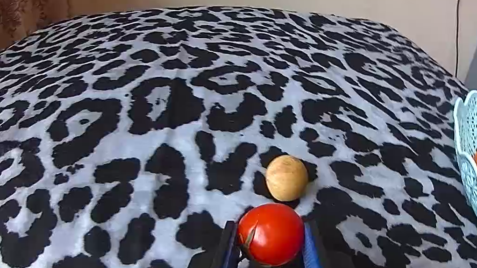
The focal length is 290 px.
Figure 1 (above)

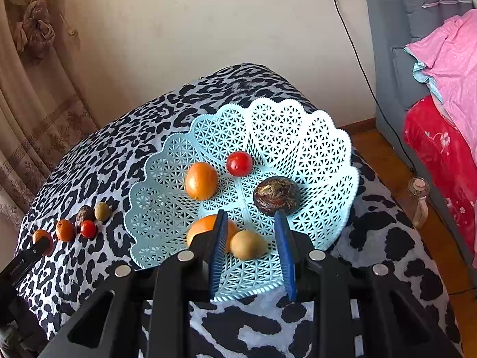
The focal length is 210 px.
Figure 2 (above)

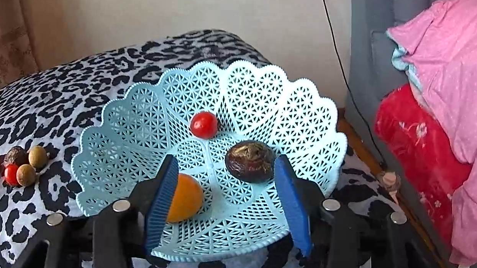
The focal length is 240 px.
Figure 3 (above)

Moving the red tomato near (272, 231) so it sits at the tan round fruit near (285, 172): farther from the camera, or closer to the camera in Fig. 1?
farther
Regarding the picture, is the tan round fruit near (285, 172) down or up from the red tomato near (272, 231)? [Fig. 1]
up
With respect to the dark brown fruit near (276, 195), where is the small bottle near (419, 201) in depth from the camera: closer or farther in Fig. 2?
farther
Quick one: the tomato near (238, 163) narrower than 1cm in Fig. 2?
No.
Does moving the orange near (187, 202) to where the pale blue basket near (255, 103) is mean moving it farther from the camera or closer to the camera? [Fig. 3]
farther
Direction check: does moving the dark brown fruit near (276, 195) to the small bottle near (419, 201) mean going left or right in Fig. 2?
right
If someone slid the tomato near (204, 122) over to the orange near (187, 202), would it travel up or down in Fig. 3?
down
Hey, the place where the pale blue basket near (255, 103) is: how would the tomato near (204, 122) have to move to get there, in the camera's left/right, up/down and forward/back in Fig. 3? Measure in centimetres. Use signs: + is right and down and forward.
[5.3, -1.8, 1.9]
